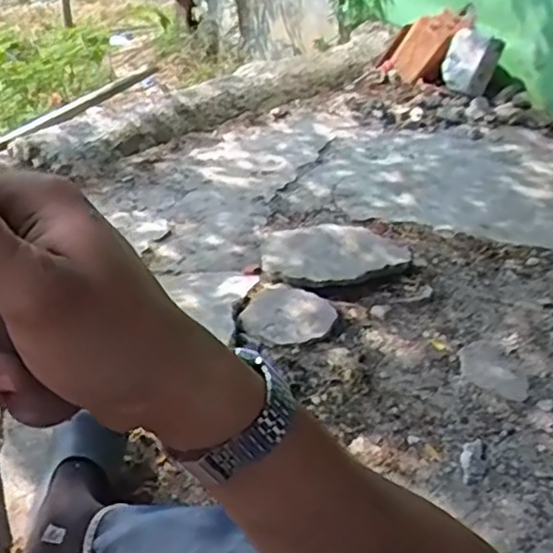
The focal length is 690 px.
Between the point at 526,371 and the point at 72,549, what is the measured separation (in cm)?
100.0

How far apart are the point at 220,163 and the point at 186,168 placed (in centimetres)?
11.6

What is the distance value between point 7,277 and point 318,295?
53.66 inches

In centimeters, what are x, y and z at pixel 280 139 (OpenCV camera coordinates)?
(1.2, -47.9, 244.1)

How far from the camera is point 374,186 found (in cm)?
212.2

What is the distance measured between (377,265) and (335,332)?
10.30 inches

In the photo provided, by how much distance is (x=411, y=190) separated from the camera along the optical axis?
2.164 meters

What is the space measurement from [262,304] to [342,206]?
0.598 m

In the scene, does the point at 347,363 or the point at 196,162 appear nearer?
the point at 347,363

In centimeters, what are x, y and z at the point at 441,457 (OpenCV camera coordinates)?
(30.3, 33.2, 126.0)

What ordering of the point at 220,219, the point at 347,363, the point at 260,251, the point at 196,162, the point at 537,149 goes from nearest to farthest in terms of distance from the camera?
the point at 347,363 → the point at 260,251 → the point at 220,219 → the point at 196,162 → the point at 537,149

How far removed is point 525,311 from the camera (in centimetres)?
163.9

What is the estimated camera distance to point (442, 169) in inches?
91.38

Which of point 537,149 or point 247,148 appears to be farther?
point 537,149

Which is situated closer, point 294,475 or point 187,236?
point 294,475

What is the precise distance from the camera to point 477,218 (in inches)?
80.63

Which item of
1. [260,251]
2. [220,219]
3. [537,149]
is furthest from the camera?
[537,149]

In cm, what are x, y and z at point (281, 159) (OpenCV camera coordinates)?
(1.5, -39.0, 231.5)

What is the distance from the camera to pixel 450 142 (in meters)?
2.650

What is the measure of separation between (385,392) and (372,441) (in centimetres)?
13.5

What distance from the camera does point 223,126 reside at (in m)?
2.473

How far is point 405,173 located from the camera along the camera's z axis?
224.9 centimetres

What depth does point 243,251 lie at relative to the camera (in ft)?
5.817
